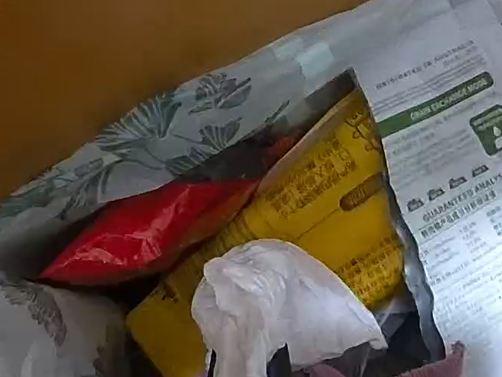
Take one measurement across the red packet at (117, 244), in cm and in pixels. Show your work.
True size ~ 6.6 cm
Opposite edges: (41, 272), (253, 195)
Size in pixels = sqrt((253 - 41)**2 + (272 - 195)**2) = 226 px
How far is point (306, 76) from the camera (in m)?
0.12
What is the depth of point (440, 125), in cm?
12.2
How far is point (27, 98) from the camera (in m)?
0.09
